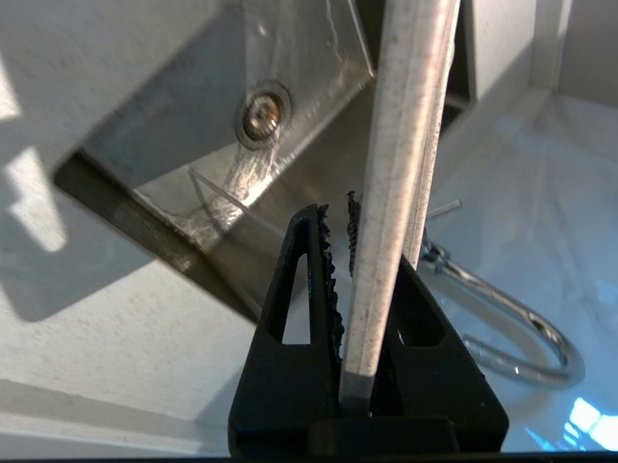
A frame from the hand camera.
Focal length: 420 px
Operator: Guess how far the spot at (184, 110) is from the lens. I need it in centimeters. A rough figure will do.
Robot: 58 cm
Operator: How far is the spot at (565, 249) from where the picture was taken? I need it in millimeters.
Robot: 634 mm
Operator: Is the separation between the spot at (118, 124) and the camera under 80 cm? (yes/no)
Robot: yes
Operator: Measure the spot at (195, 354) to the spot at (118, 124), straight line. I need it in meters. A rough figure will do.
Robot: 0.31 m
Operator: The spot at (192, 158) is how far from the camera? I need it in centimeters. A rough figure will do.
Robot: 63 cm
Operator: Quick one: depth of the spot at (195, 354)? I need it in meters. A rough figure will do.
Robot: 0.51 m
